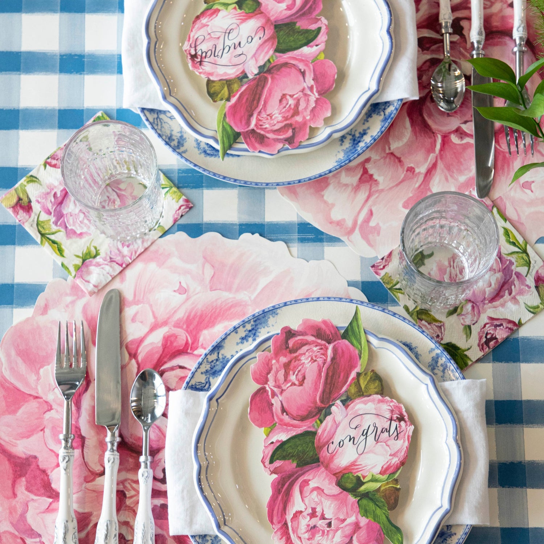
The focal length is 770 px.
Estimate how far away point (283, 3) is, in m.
0.664
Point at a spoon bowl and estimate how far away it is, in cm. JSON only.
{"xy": [148, 398], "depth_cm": 67.3}
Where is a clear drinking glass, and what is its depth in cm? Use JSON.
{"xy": [114, 178], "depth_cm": 70.9}
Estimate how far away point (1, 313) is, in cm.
70.4
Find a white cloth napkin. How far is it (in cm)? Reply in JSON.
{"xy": [465, 495], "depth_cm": 61.9}
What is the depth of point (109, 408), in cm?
67.1
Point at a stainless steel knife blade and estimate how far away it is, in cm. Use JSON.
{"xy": [108, 363], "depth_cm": 67.8}
